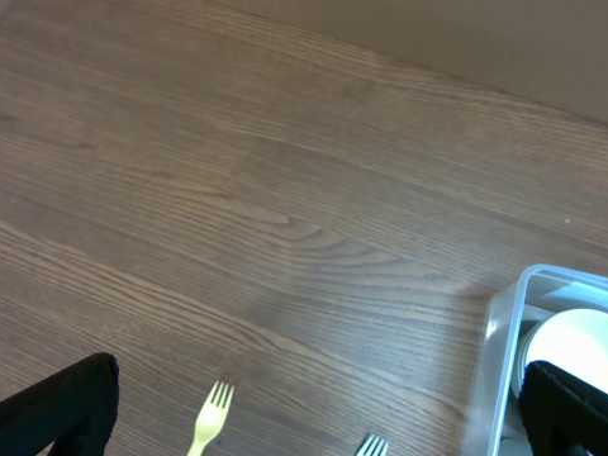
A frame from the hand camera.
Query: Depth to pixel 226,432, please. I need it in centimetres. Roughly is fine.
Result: 40 centimetres, roughly.
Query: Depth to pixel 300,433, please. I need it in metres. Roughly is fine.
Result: Its depth is about 0.40 metres.
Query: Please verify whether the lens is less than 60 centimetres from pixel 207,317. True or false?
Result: True.
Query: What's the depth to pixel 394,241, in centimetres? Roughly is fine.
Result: About 45 centimetres from the camera.
